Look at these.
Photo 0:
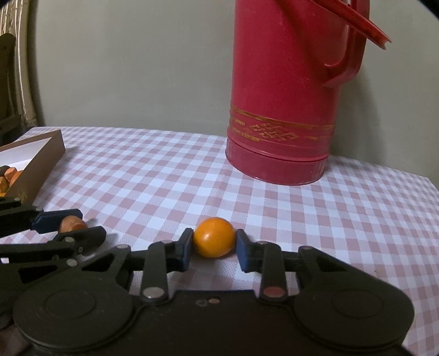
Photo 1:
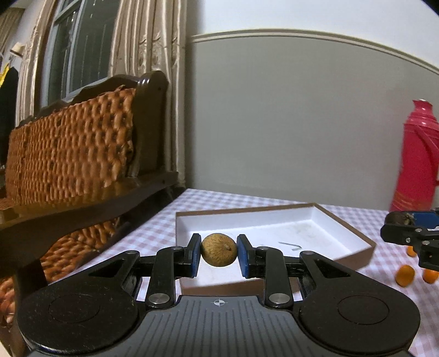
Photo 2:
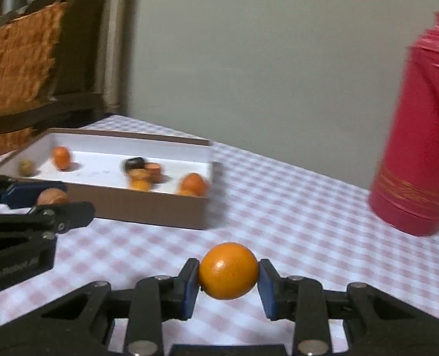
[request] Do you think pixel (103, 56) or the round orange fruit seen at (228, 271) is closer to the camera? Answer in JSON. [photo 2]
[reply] {"value": "round orange fruit seen at (228, 271)"}
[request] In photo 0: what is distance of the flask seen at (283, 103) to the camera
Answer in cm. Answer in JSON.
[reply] {"value_cm": 19.6}
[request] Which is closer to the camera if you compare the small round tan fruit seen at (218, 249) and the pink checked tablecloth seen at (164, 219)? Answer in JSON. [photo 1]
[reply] {"value": "small round tan fruit"}
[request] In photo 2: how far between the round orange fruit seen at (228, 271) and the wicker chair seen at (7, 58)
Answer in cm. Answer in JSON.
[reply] {"value_cm": 114.9}
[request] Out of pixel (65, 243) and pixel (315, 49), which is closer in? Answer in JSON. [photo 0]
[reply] {"value": "pixel (65, 243)"}
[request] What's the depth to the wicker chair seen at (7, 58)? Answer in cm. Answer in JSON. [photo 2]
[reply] {"value_cm": 79.4}
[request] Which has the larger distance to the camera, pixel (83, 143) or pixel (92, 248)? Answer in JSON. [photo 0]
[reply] {"value": "pixel (83, 143)"}
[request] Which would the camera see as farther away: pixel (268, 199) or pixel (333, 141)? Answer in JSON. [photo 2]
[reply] {"value": "pixel (333, 141)"}
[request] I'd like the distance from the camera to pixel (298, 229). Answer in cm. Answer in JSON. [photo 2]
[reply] {"value_cm": 37.7}
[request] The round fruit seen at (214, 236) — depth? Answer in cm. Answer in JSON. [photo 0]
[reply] {"value_cm": 13.1}
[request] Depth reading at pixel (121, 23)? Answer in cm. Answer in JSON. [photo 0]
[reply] {"value_cm": 30.0}
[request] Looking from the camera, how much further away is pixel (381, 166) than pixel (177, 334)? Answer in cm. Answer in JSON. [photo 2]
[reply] {"value_cm": 23.2}
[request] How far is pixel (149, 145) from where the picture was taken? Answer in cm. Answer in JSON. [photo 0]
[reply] {"value_cm": 32.4}
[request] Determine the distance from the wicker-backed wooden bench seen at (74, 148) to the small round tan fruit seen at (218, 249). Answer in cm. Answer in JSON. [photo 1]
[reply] {"value_cm": 75.0}
